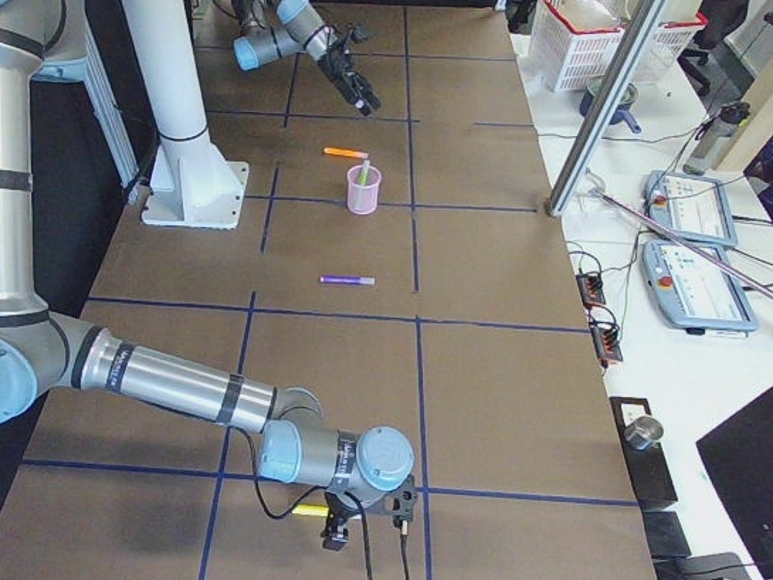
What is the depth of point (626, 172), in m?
1.71
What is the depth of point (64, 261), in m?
1.35
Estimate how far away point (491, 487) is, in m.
1.01
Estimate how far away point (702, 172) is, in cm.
170.8
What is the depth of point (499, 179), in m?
1.53
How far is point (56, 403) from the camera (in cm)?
111.2
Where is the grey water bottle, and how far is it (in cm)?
(705, 148), 161.7 cm
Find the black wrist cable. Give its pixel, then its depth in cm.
(258, 499), 100.0 cm
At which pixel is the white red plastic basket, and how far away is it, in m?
(576, 41), 1.801 m
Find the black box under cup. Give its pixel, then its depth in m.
(650, 471), 1.065 m
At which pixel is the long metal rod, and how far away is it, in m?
(617, 204), 1.591 m
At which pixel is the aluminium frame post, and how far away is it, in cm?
(640, 24), 102.8 cm
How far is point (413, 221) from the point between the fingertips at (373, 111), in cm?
30.7
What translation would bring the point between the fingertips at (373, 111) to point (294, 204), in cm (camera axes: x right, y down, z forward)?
-20.3, 18.9, 17.2
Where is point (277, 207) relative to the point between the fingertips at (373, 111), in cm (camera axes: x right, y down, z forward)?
-25.0, 19.8, 16.7
